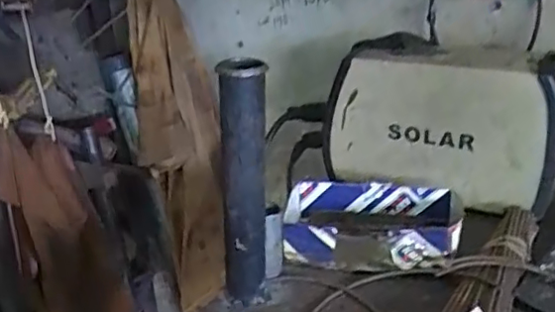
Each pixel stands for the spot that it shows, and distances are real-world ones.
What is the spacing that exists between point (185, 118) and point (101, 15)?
267mm

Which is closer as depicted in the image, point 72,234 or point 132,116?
point 72,234

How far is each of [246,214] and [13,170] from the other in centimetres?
61.8

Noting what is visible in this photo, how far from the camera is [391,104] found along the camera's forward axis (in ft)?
2.960

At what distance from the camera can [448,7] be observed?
99.3cm

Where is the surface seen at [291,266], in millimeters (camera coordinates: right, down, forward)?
(19, 150, 812)

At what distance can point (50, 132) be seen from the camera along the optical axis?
1111mm

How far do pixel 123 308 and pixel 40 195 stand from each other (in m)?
0.284

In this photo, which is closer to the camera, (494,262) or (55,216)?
(494,262)

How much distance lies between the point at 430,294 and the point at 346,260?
12.2cm

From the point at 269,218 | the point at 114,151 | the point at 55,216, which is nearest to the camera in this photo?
the point at 269,218

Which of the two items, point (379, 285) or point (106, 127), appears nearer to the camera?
point (379, 285)

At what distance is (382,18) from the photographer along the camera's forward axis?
1.092 metres

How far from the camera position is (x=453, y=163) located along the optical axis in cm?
88.1

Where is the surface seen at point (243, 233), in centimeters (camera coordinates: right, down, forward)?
(-4.0, 9.0, 70.4)

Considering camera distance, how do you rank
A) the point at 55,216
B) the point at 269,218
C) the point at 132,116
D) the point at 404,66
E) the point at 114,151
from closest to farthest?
the point at 269,218 < the point at 404,66 < the point at 55,216 < the point at 132,116 < the point at 114,151

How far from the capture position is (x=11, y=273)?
4.172 feet

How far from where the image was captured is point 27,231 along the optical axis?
42.61 inches

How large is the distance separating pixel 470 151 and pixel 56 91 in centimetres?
96.2

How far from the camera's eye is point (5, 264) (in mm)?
1262

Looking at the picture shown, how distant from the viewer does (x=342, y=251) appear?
80.2 cm

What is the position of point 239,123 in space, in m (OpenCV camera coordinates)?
(-0.041, -0.035, 0.652)

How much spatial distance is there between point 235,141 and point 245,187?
0.178 feet
